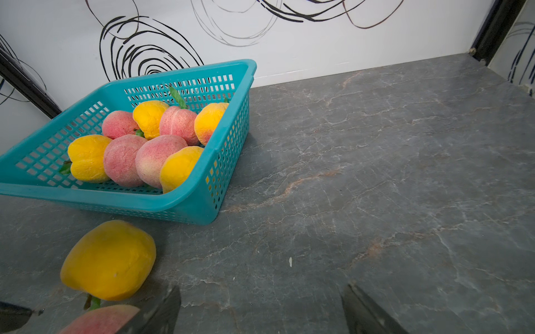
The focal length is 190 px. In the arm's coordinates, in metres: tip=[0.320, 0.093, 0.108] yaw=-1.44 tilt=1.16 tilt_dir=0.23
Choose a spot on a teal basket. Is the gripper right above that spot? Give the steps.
Teal basket: pixel (155, 205)
Where the gripper would land: (294, 300)
Error right in the picture ≈ -0.093 m
Error up in the picture ≈ 0.051 m
Picture right, in the arm's axes = (cos(yaw), sin(yaw)) = (cos(-1.44), sin(-1.44)) = (0.130, -0.991)
Picture up, in the arm's axes = (-sin(yaw), cos(yaw)) = (0.991, 0.130)
Move = error right × picture right + error up × picture up = -0.093 × (0.130, -0.991) + 0.051 × (0.991, 0.130) = (0.038, 0.099) m
Target = tip + move = (0.320, 0.093) + (0.038, 0.099) = (0.358, 0.192) m
Length of the move = √(0.038² + 0.099²) = 0.106 m
Lined up (within 0.02 m)? 0.106 ≥ 0.02, so no
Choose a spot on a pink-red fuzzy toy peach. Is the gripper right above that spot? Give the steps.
Pink-red fuzzy toy peach: pixel (157, 150)
Where the gripper would land: (294, 300)
Error right in the picture ≈ -0.165 m
Error up in the picture ≈ 0.158 m
Picture right, in the arm's axes = (cos(yaw), sin(yaw)) = (cos(-1.44), sin(-1.44)) = (0.130, -0.991)
Picture up, in the arm's axes = (-sin(yaw), cos(yaw)) = (0.991, 0.130)
Move = error right × picture right + error up × picture up = -0.165 × (0.130, -0.991) + 0.158 × (0.991, 0.130) = (0.135, 0.184) m
Target = tip + move = (0.320, 0.093) + (0.135, 0.184) = (0.455, 0.277) m
Length of the move = √(0.135² + 0.184²) = 0.228 m
Lined up (within 0.02 m)? 0.228 ≥ 0.02, so no
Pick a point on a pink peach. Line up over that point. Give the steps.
Pink peach: pixel (177, 122)
Where the gripper would land: (294, 300)
Error right in the picture ≈ -0.163 m
Error up in the picture ≈ 0.227 m
Picture right, in the arm's axes = (cos(yaw), sin(yaw)) = (cos(-1.44), sin(-1.44)) = (0.130, -0.991)
Picture up, in the arm's axes = (-sin(yaw), cos(yaw)) = (0.991, 0.130)
Move = error right × picture right + error up × picture up = -0.163 × (0.130, -0.991) + 0.227 × (0.991, 0.130) = (0.204, 0.191) m
Target = tip + move = (0.320, 0.093) + (0.204, 0.191) = (0.524, 0.284) m
Length of the move = √(0.204² + 0.191²) = 0.279 m
Already lined up (within 0.02 m)? 0.279 ≥ 0.02, so no
